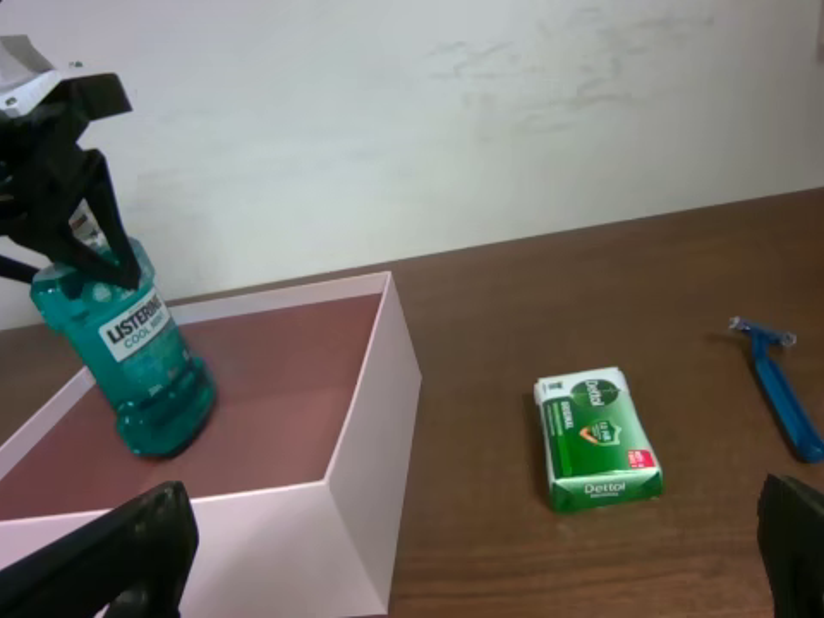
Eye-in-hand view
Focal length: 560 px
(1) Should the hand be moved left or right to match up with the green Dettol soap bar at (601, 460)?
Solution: right
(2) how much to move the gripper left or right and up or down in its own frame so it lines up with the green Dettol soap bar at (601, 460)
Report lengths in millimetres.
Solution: 71 to the right, then 121 down
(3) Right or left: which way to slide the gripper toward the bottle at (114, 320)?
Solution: left
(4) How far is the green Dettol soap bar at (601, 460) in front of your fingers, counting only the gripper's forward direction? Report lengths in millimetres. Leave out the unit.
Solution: 158
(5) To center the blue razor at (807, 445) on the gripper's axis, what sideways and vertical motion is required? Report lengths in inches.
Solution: 7.2 to the right, then 4.6 down
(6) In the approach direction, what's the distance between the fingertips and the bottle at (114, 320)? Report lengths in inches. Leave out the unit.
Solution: 8.8
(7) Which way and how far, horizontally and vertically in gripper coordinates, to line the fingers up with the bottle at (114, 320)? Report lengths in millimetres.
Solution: 209 to the left, then 73 down
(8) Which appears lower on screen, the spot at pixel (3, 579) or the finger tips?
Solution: the spot at pixel (3, 579)
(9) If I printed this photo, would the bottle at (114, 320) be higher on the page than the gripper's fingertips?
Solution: yes
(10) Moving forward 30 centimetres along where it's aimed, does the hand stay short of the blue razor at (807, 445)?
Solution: no
